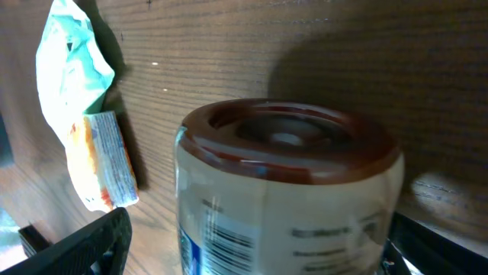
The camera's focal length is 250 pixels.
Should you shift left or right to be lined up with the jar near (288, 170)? Right
